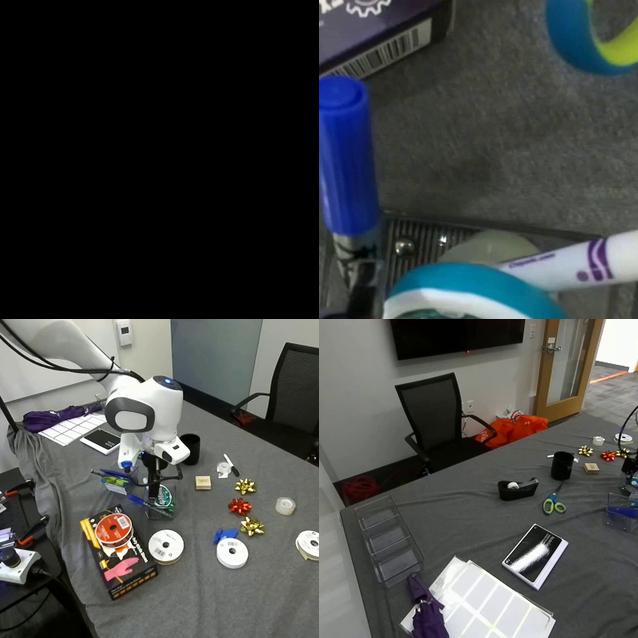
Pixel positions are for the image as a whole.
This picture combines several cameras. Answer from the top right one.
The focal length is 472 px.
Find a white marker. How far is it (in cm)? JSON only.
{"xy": [579, 263], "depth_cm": 14.6}
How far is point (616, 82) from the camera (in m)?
0.223
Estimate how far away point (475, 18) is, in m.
0.218
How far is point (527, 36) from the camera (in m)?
0.219
